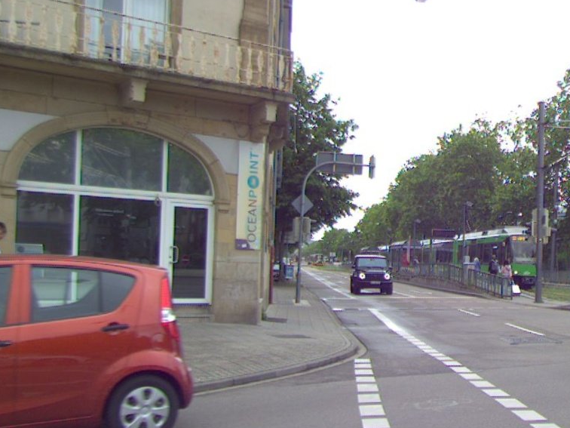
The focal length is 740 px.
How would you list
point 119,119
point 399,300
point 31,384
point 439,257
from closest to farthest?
1. point 31,384
2. point 119,119
3. point 399,300
4. point 439,257

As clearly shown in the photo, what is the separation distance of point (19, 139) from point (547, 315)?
42.8 ft

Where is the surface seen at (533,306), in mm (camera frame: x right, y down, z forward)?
(7899, 2817, 22678)

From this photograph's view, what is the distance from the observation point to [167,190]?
52.5 ft

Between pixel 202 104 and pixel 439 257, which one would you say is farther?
pixel 439 257

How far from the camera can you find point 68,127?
1530 cm

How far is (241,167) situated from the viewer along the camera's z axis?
1640cm

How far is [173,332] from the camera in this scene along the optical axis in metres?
6.81

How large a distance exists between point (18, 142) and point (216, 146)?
362cm

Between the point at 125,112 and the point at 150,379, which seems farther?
the point at 125,112

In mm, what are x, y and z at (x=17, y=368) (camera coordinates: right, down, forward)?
(-1999, 1164, 6264)

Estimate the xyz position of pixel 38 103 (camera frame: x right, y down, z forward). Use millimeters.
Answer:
(-4301, -1892, 14890)

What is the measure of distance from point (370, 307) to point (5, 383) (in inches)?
677

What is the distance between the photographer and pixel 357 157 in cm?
2851

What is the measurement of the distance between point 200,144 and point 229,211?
1.44 m

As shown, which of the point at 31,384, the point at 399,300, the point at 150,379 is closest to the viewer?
the point at 31,384

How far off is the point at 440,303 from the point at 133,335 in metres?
19.0

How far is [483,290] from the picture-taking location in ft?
108

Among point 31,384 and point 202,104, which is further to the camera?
point 202,104

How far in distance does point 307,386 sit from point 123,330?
2.84 meters

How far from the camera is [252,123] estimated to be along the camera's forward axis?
16.2 metres

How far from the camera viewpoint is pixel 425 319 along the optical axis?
1865 centimetres

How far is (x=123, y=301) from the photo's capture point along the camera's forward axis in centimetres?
675
